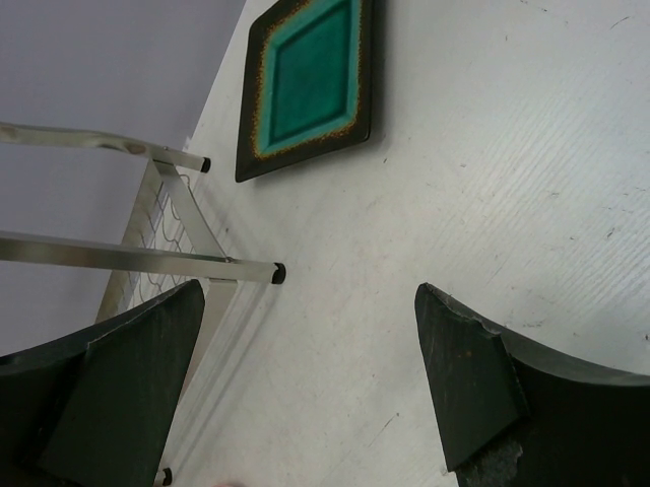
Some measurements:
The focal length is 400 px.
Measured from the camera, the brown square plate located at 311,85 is 407 millimetres away.
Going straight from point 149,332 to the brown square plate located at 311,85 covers 359 millimetres.
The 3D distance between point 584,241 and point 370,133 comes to 195 millimetres.
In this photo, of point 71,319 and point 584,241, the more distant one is point 71,319.
